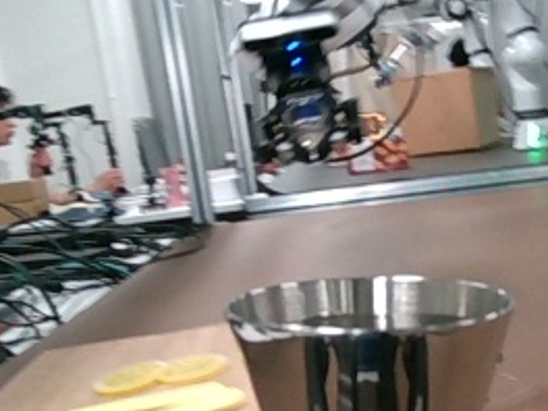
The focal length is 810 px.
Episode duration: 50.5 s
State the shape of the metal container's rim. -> The rim is round.
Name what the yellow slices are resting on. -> A light brown board
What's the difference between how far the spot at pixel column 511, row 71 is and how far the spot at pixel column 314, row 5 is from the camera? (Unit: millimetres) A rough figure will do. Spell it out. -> Two thousand fifty-six millimetres
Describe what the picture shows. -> A shiny metal container and a board with yellow slices sit on a brown table, with robot arms, a cardboard box, tangled cables and a person in the background.
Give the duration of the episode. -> The episode lasts 50.5 s.
